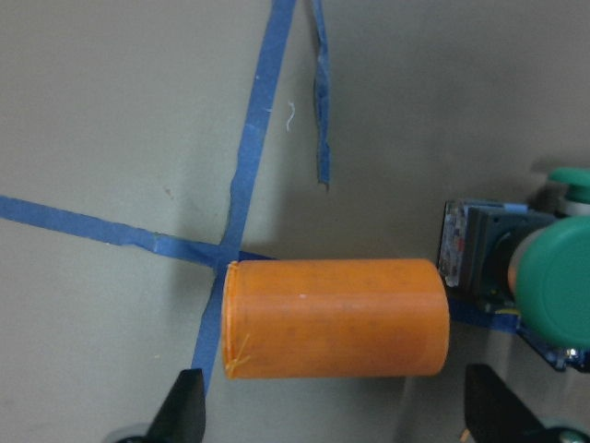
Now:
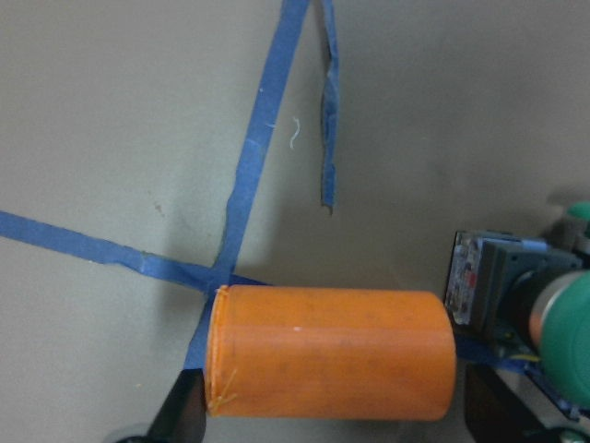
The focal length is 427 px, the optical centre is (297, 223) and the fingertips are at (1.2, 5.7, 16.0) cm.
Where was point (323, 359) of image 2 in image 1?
[327, 322]
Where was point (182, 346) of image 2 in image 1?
[196, 318]
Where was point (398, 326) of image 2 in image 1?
[395, 290]
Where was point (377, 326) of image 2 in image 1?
[376, 291]
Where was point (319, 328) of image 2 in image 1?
[323, 295]
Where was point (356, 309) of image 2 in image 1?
[356, 277]
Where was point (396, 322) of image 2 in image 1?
[393, 287]
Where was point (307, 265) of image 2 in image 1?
[309, 239]
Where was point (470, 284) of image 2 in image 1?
[459, 249]
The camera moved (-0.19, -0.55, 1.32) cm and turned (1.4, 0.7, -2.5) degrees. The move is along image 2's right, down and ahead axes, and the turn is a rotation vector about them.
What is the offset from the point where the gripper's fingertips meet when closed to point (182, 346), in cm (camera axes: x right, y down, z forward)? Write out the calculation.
Match in image 1: (196, 318)
Lens distortion: small
With the camera's turn undone = (196, 318) rotated by (-1.4, -0.7, 2.5) degrees = (186, 325)
Shift in y = 325 − 346 = -21 px
Pixels from centre = 325 − 223 = 102 px
Depth = (focal length × move down − pixels from centre × move ahead) ÷ shift = (427 × (-0.55) − 102 × 1.32) ÷ (-21) = (-234.85 − 134.64) ÷ (-21) = -369.49 ÷ (-21) = 17.6 cm
Right of the camera = (x − centre x) × depth ÷ focal length = (182 − 297) × 17.6 ÷ 427 = -4.7 cm
Down from the camera = (y − centre y) × depth ÷ focal length = (346 − 223) × 17.6 ÷ 427 = 5.1 cm
From the fingertips = (right, down, depth) − fingertips = (-4.7, 5.1, 17.6) − (1.2, 5.7, 16.0) = (-5.9, -0.6, 1.6) cm
Would closing now pinch that exact spot? no
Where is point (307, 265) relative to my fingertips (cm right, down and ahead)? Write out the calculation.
Match in image 1: (309, 239)
Lens distortion: small
With the camera's turn undone = (309, 239) rotated by (-1.4, -0.7, 2.5) degrees = (303, 250)
Shift in y = 250 − 265 = -15 px
Pixels from centre = 250 − 223 = 27 px
Depth = (focal length × move down − pixels from centre × move ahead) ÷ shift = (427 × (-0.55) − 27 × 1.32) ÷ (-15) = (-234.85 − 35.64) ÷ (-15) = -270.49 ÷ (-15) = 18.0 cm
Right of the camera = (x − centre x) × depth ÷ focal length = (307 − 297) × 18.0 ÷ 427 = 0.4 cm
Down from the camera = (y − centre y) × depth ÷ focal length = (265 − 223) × 18.0 ÷ 427 = 1.8 cm
From the fingertips = (right, down, depth) − fingertips = (0.4, 1.8, 18.0) − (1.2, 5.7, 16.0) = (-0.8, -3.9, 2.0) cm
Would closing now pinch that exact spot? no
